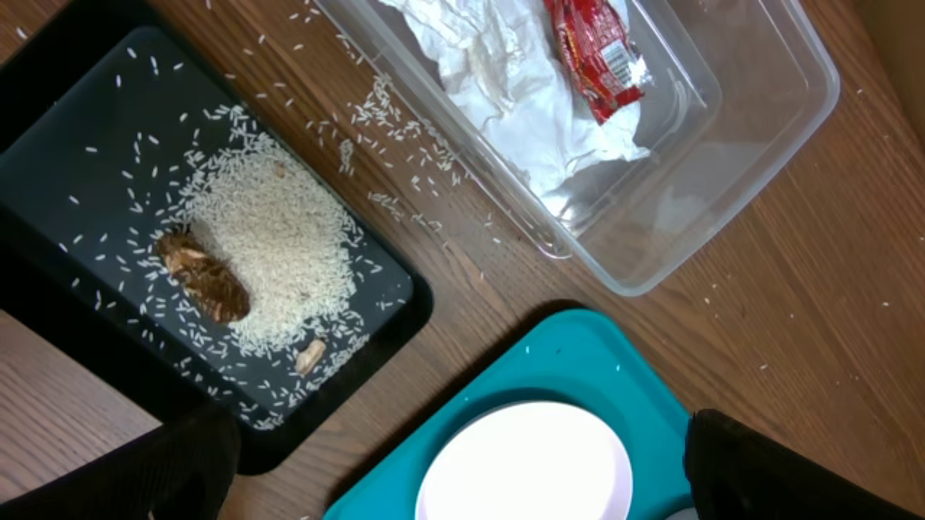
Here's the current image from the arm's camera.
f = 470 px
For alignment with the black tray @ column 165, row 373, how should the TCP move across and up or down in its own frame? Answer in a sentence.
It's 0.207 meters left and 0.138 meters down.

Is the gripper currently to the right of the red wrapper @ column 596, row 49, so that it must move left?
no

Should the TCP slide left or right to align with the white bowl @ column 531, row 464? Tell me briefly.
From what I can see, right.

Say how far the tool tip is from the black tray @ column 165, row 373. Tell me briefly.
0.309 meters, roughly.

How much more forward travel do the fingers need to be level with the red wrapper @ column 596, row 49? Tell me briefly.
0.281 meters from the fingertips.

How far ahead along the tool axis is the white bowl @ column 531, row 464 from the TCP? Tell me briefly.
0.210 meters along the approach axis.

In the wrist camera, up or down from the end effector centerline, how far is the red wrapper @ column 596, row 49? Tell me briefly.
Should be 0.062 meters up.

